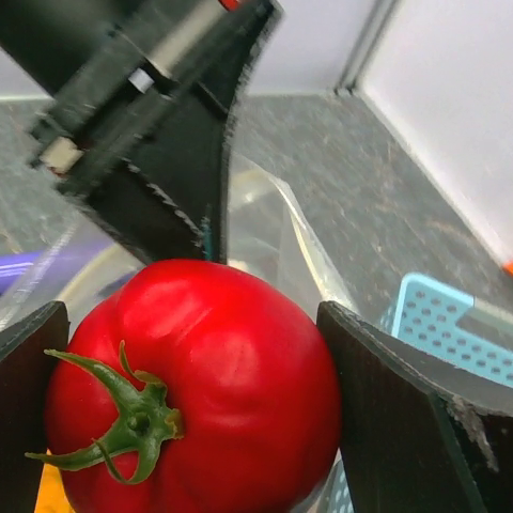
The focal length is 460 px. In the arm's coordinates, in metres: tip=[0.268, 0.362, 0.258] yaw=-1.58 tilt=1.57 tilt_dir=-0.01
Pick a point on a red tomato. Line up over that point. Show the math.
Red tomato: at (196, 385)
Going straight down, the gripper lands at: (127, 490)
Offset right in the image ≈ -0.006 m (as if seen from straight overhead; perspective puts the point's pixel right of the landing spot)
Offset up in the image ≈ -0.039 m (as if seen from straight overhead; perspective puts the point's pixel above the landing spot)
Image right, in the arm's axes = (cos(yaw), sin(yaw)) = (cos(-1.58), sin(-1.58)) = (-0.009, -1.000)
Image up, in the arm's axes = (-sin(yaw), cos(yaw)) = (1.000, -0.009)
Move = offset right · image right + offset up · image up = -0.006 · (-0.009, -1.000) + (-0.039) · (1.000, -0.009) = (-0.039, 0.006) m
New position = tip + move = (0.268, 0.362) + (-0.039, 0.006) = (0.229, 0.368) m
Length of the move = √((-0.039)² + 0.006²) = 0.039 m
Lined up already (within 0.02 m)? 0.039 ≥ 0.02, so no
